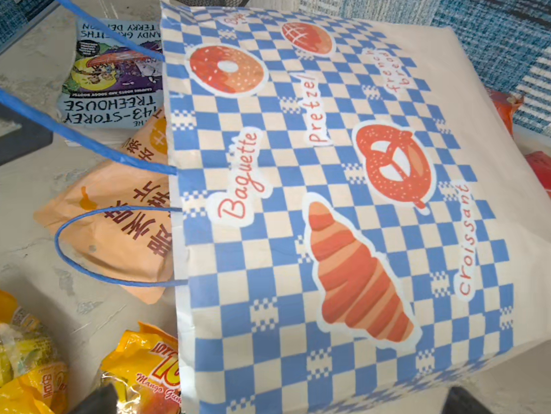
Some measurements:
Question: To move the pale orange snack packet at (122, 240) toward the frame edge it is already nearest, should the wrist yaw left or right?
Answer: Right

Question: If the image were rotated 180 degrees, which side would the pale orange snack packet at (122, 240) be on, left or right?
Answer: Right

